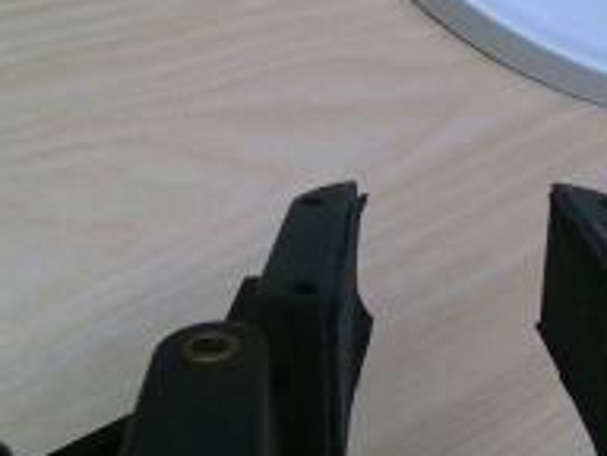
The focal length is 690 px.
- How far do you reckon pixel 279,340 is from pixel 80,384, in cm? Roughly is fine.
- 8 cm
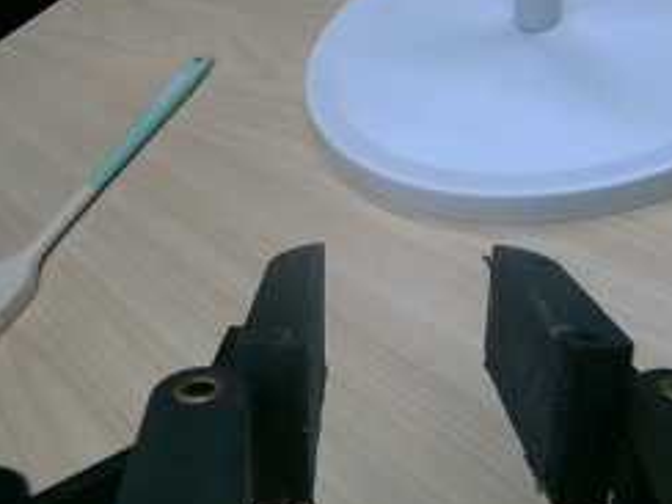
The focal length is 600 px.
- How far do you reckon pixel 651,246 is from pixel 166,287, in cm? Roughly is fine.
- 17 cm
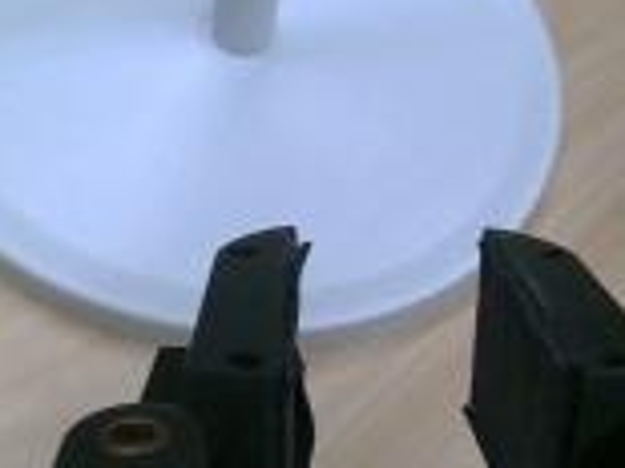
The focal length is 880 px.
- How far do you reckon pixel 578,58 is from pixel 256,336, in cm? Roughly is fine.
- 26 cm
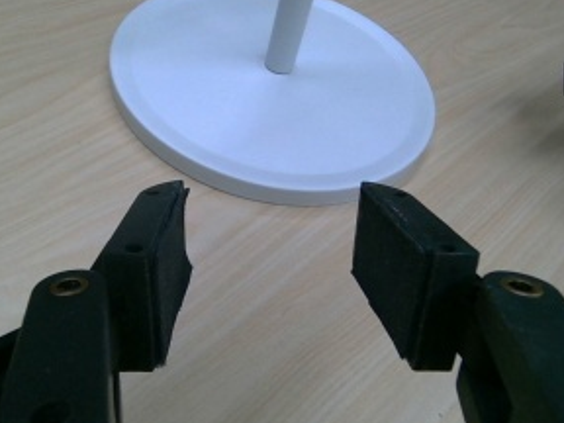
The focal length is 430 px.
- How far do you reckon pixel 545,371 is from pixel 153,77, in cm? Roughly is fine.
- 24 cm
